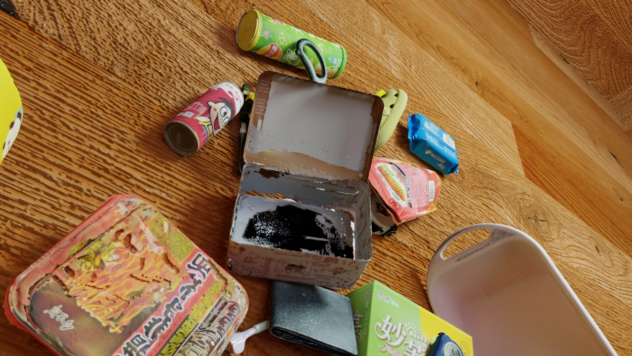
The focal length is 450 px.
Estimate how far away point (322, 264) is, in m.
0.642
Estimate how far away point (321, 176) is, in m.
0.542
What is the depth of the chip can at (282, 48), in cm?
85.7
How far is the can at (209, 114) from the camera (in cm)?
64.1
